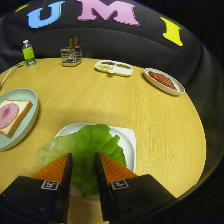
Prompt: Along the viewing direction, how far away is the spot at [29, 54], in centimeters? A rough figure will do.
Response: 34 centimetres

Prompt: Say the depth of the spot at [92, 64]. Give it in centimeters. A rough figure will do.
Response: 45 centimetres

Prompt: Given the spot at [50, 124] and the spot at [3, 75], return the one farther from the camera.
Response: the spot at [3, 75]

